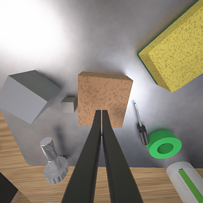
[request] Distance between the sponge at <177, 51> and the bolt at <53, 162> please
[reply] About 25.8 cm.
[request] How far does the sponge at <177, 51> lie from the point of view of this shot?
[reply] About 9.7 cm.
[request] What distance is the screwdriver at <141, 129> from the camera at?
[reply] About 17.3 cm.
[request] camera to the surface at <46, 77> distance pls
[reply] About 14.5 cm.
